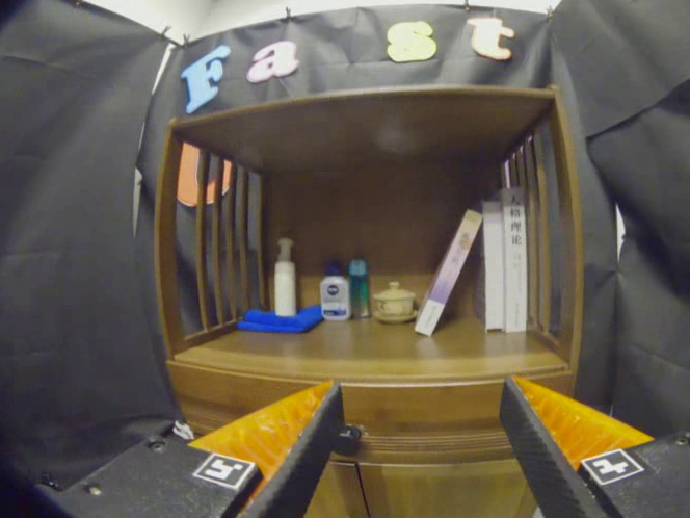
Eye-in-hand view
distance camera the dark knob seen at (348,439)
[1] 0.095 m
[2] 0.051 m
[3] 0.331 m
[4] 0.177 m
3
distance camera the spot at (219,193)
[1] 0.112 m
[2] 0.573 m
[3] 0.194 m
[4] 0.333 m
2
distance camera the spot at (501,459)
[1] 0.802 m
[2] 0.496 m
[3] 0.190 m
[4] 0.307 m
4
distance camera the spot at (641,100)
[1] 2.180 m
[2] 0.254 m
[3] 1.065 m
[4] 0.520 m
4
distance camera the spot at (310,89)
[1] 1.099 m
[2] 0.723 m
1
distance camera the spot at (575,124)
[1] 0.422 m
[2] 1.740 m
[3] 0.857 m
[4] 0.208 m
3
